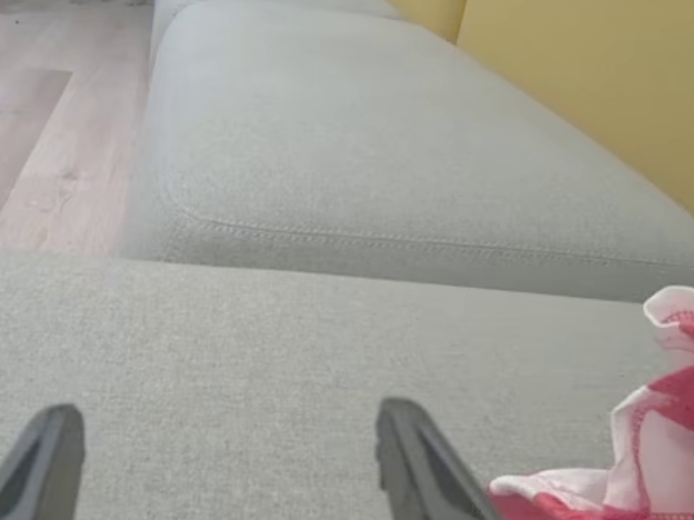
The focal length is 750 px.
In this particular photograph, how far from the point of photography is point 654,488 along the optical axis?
23.0 centimetres

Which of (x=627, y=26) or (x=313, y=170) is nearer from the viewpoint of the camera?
(x=313, y=170)

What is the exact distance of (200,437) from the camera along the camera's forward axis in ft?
0.980

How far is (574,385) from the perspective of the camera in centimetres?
38.8

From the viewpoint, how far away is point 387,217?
2.181ft

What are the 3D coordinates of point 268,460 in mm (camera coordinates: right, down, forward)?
(-31, 80, 293)

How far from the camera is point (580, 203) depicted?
750 millimetres

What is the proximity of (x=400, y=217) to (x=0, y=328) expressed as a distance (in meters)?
0.387

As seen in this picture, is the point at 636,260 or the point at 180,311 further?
the point at 636,260

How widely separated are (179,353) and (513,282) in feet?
1.299

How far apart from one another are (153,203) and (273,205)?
11.6 cm

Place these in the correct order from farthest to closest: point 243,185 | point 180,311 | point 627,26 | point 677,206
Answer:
point 627,26, point 677,206, point 243,185, point 180,311

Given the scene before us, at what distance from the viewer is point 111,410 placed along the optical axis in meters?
0.306

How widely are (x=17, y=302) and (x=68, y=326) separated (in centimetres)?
4.3

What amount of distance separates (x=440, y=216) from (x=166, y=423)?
421mm

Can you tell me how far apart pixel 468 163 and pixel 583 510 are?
22.35 inches

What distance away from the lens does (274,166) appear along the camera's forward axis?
0.697 m

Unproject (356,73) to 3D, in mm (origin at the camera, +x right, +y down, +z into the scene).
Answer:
(7, -238, 1020)

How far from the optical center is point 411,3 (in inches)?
76.57

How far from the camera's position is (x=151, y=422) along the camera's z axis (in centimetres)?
30.3

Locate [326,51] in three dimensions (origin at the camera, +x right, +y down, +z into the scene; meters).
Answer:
(-0.033, -0.295, 1.128)

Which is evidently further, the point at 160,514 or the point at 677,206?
the point at 677,206

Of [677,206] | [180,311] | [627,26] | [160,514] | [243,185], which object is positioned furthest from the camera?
[627,26]
